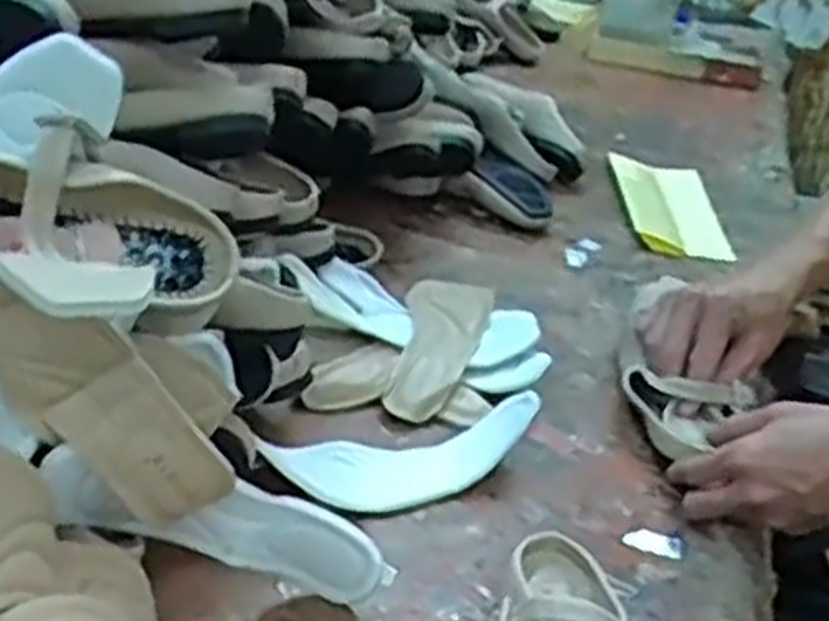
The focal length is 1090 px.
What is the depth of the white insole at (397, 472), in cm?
76.8
